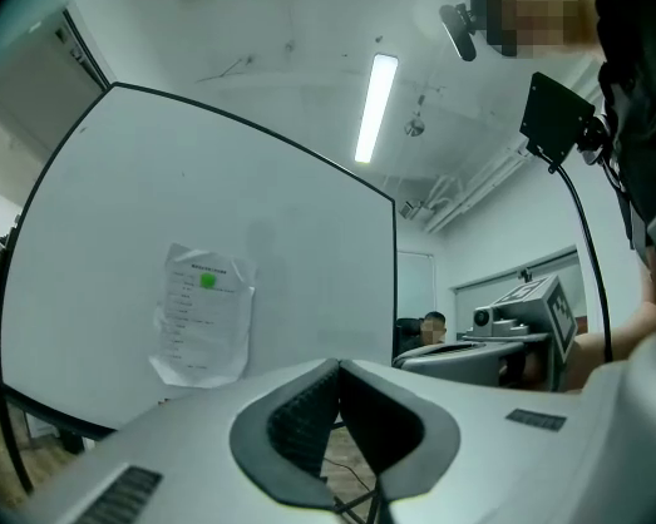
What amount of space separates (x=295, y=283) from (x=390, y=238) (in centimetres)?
46.2

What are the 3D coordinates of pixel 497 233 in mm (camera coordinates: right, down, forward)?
(2372, -411, 2097)

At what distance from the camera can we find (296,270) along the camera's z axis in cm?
50.4

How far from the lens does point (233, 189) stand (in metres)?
0.451

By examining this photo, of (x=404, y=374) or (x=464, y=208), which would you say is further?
(x=464, y=208)

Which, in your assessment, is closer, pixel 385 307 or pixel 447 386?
pixel 447 386

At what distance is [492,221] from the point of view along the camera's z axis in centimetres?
219.4

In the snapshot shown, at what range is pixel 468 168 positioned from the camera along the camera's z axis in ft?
7.717

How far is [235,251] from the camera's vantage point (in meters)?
0.427

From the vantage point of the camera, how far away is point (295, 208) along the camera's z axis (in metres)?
0.541

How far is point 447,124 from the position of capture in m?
1.892

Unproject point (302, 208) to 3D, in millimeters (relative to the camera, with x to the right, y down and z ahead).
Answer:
(-76, -160, 555)

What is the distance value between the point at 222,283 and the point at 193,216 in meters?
0.174

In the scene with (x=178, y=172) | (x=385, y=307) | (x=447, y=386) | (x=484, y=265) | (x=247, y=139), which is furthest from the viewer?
(x=484, y=265)

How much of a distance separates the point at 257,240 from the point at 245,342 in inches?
9.78

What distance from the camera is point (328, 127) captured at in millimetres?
2310

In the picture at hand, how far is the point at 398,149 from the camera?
243.5 cm

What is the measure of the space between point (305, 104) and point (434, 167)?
2.111 meters

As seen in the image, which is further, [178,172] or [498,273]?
[498,273]

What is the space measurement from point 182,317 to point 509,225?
10.510 ft

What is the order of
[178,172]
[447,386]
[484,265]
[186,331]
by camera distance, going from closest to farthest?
[447,386], [186,331], [178,172], [484,265]

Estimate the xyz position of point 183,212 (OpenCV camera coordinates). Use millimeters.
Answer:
(-334, -115, 375)

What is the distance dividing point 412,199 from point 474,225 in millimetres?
1164
